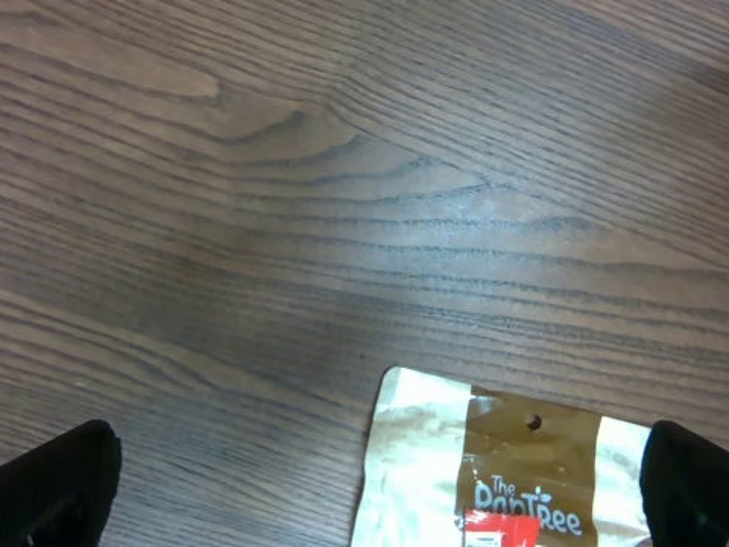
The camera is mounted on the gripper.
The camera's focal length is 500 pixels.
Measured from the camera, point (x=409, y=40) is 0.234m away.
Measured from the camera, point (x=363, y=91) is 0.234m away.
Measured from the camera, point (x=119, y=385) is 0.236m away.
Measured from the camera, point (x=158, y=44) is 0.228m away.
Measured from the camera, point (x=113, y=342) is 0.234m away.
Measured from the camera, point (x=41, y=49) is 0.225m away.
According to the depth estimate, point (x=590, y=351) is 0.249m from the camera.
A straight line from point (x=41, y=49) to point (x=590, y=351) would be 0.299m long.
